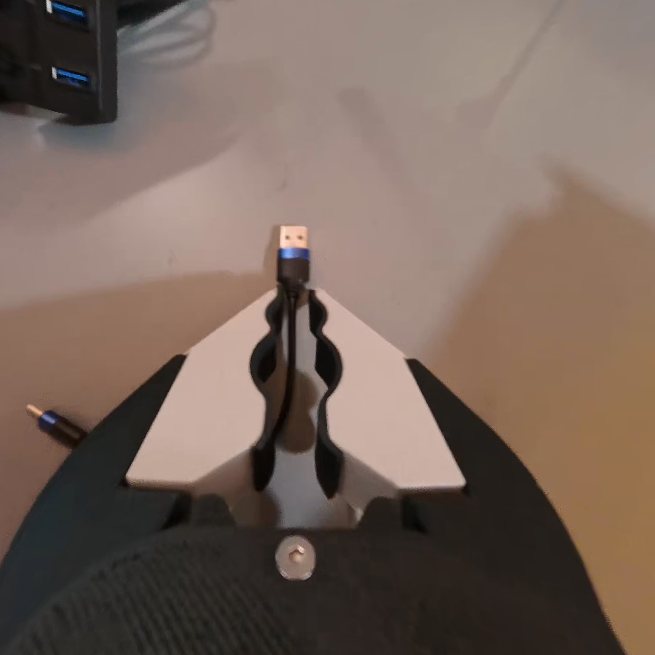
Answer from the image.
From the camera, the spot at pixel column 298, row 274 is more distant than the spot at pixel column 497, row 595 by 0.10m.
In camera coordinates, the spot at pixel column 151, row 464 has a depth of 0.06m.
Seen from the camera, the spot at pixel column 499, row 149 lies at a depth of 0.19m.
